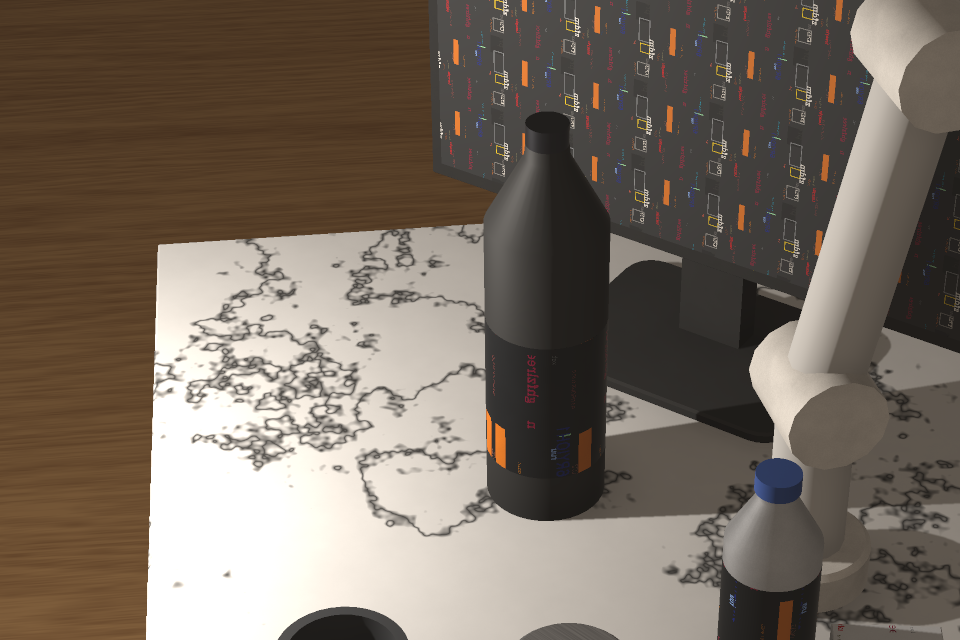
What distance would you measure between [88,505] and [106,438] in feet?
0.414

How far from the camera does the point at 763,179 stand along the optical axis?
1.704 metres

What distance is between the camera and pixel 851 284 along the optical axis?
4.733 feet

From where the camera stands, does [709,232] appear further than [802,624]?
Yes

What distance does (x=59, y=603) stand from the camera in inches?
98.00

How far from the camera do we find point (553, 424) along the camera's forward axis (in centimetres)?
160.9

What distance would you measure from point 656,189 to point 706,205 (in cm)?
4.5

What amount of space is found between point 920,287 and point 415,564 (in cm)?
42.4

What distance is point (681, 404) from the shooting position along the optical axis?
1757 mm

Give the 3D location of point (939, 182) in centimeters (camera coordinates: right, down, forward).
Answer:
(32.8, -9.8, 161.4)

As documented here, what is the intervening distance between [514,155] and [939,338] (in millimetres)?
380

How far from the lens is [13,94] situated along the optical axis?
3.427 metres

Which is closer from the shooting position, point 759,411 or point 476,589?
point 476,589

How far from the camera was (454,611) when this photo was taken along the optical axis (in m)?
1.581

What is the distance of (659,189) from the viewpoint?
1768mm

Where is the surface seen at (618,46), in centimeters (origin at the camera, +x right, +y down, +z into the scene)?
(10.5, -20.8, 172.1)

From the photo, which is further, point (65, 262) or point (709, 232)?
point (65, 262)
